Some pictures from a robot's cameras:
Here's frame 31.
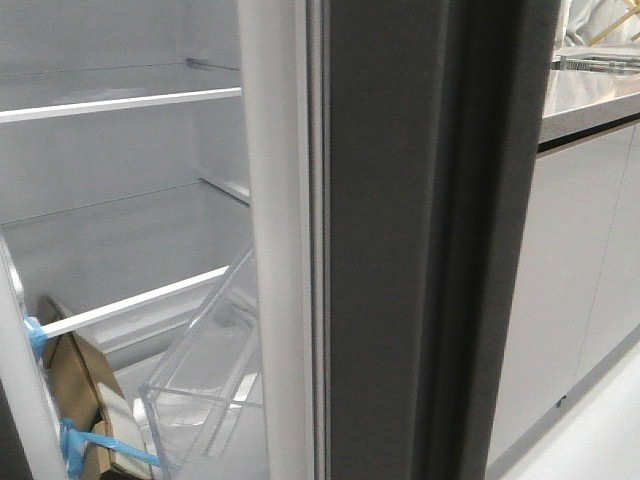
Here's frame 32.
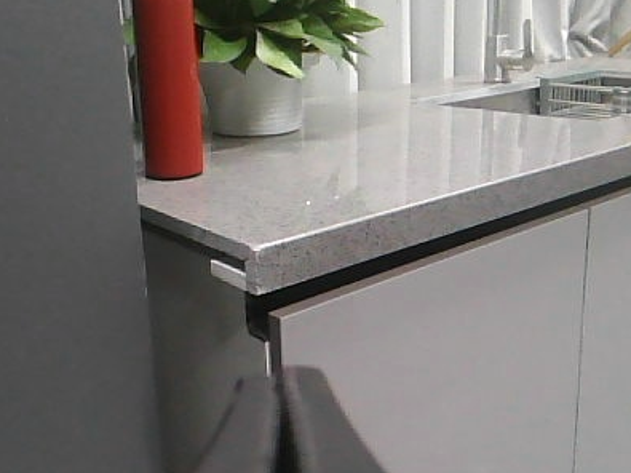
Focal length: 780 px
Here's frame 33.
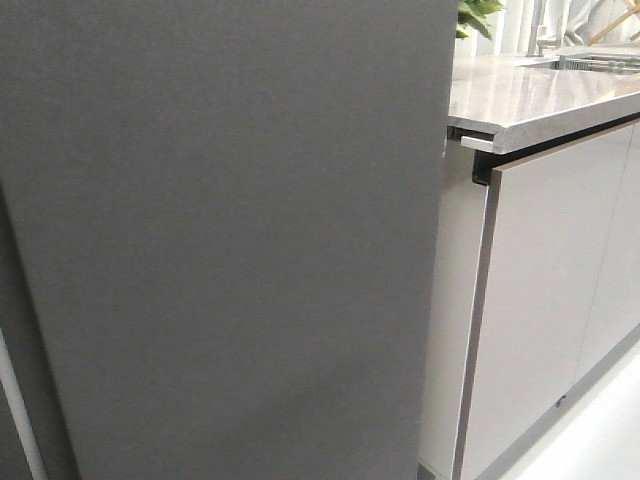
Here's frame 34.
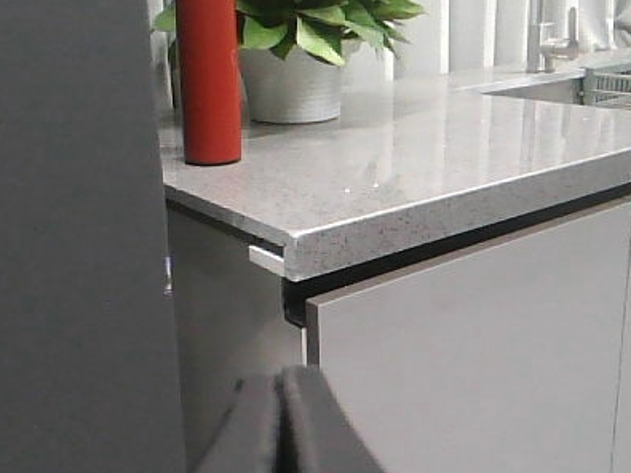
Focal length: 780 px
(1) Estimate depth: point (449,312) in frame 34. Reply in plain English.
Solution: 32.0 inches, roughly.
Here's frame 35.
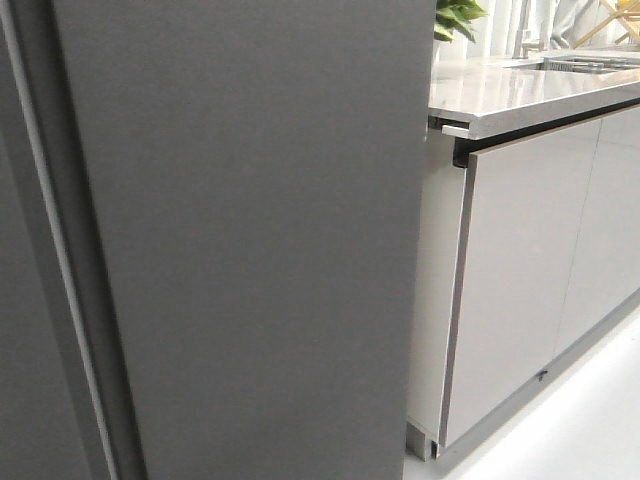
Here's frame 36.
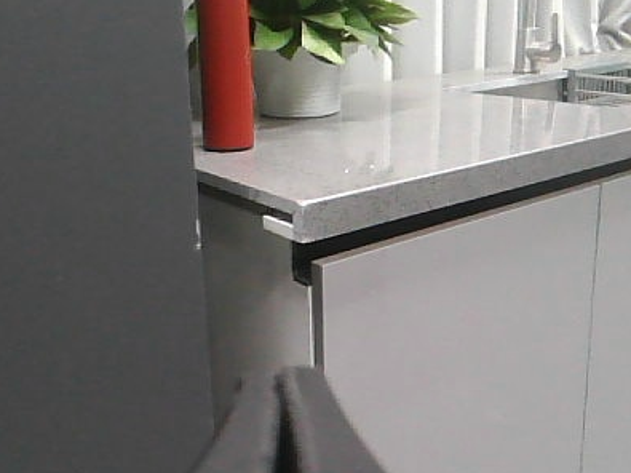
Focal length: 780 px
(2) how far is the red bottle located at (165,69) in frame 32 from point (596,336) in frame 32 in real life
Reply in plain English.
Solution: Looks like 26.1 inches.
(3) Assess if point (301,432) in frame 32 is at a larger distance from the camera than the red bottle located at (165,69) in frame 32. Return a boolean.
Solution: false
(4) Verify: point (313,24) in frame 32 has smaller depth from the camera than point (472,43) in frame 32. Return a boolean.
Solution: true
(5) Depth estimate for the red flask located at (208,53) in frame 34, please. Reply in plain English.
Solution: It's 34.0 inches away.
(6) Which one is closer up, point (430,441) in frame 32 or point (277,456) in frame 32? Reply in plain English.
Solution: I'd say point (277,456) in frame 32.
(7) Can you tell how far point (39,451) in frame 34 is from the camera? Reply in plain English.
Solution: Estimated at 20.3 inches.
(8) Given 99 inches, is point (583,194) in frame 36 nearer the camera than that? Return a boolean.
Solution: true
